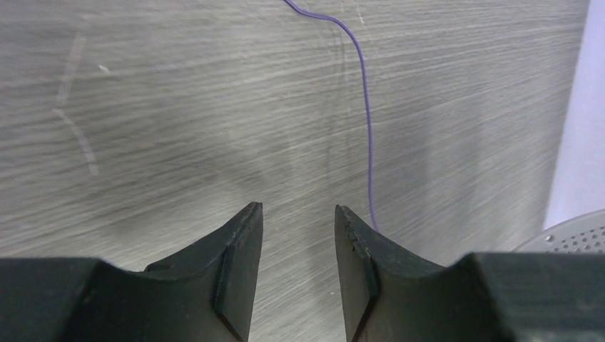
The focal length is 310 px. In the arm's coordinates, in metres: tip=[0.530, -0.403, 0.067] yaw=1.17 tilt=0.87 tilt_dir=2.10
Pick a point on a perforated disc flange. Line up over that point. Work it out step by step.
Perforated disc flange: at (578, 236)
Going straight down, the gripper lands at: (261, 192)
Offset right in the image ~ 0.135 m
Offset up in the image ~ -0.020 m
Image right, in the arm's axes = (cos(yaw), sin(yaw)) = (cos(1.17), sin(1.17)) = (0.390, 0.921)
Image up, in the arm's axes = (-sin(yaw), cos(yaw)) = (-0.921, 0.390)
Move = offset right * image right + offset up * image up = 0.135 * (0.390, 0.921) + (-0.020) * (-0.921, 0.390) = (0.071, 0.117) m
Target = tip + move = (0.530, -0.403) + (0.071, 0.117) = (0.601, -0.286) m
Distance to move = sqrt(0.071**2 + 0.117**2) = 0.137 m
Already lined up (within 0.02 m)? 0.137 >= 0.02, so no
